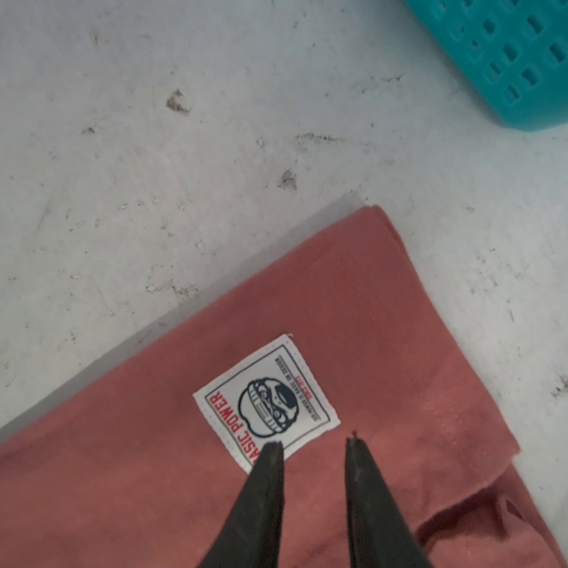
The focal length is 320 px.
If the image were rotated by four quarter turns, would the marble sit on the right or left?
left
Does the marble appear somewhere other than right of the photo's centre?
yes
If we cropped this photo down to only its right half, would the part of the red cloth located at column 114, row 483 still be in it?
no
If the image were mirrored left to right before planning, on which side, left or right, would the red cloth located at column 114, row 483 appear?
right
